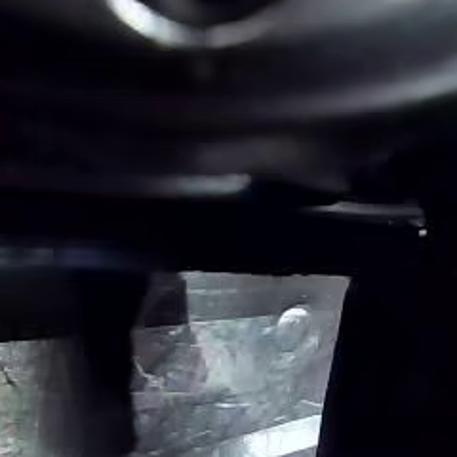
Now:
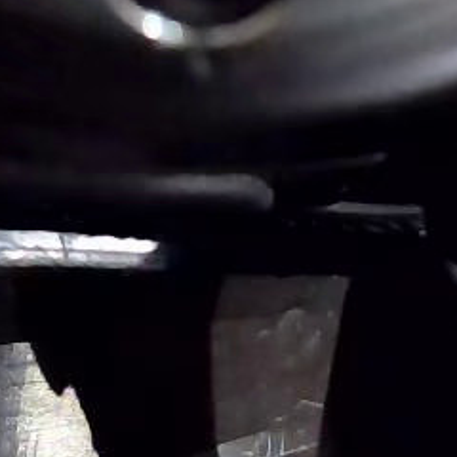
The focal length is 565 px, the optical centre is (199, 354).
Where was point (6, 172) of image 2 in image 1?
on the gripper
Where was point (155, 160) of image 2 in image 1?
on the gripper
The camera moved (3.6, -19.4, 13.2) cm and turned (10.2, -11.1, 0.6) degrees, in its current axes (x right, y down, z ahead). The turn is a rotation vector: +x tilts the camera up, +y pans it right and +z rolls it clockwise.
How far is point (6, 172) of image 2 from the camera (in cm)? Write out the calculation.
Match in image 1: it moves with the camera, so can't triangulate
Estimated depth ≈ 5.5 cm
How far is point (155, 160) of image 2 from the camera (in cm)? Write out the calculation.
Match in image 1: it moves with the camera, so can't triangulate
Estimated depth ≈ 5.1 cm
